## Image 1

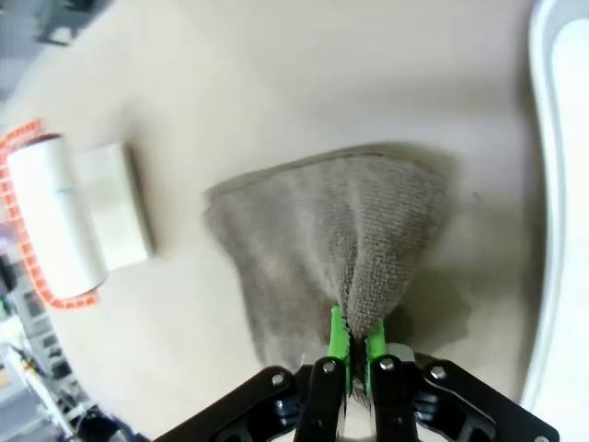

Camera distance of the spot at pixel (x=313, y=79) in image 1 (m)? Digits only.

0.172

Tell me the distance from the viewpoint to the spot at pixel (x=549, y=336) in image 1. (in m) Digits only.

0.125

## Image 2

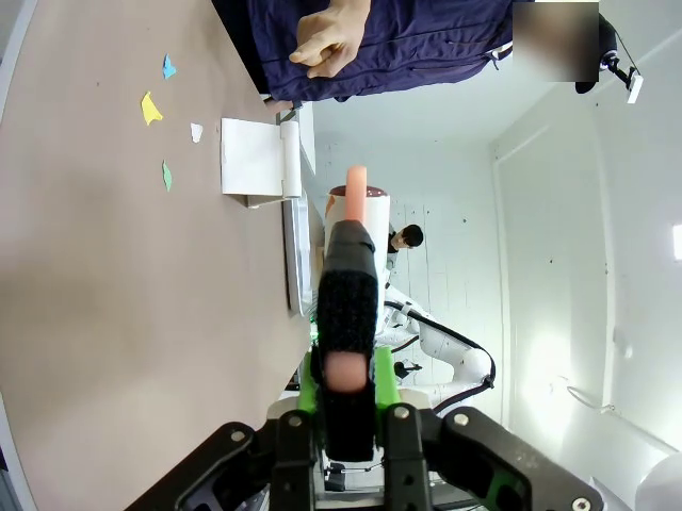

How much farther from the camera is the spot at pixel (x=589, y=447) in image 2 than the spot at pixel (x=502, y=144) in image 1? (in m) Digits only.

2.354

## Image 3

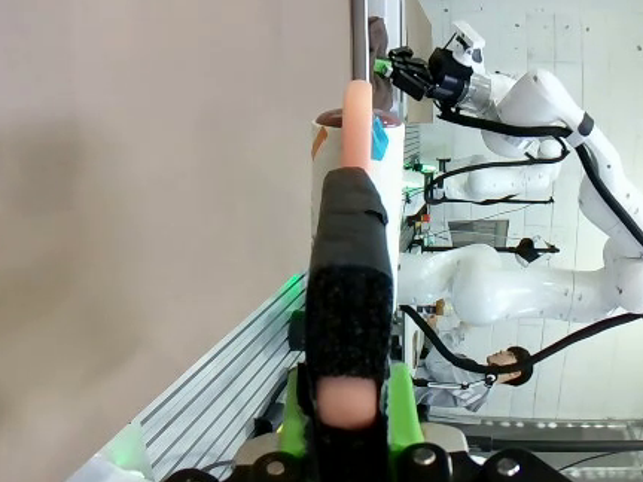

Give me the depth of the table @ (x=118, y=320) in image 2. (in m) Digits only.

0.230

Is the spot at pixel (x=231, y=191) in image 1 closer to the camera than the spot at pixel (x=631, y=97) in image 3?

Yes.

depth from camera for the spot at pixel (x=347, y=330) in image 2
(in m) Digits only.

0.113

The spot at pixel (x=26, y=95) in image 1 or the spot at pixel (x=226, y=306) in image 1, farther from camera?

spot at pixel (x=26, y=95) in image 1

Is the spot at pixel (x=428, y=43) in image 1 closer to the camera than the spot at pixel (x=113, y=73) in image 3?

Yes.

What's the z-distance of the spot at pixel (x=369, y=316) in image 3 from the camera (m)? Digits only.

0.106

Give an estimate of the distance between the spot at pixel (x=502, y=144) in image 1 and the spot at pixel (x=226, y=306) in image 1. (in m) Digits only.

0.217

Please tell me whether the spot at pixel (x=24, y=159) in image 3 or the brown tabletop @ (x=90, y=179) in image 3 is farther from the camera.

brown tabletop @ (x=90, y=179) in image 3

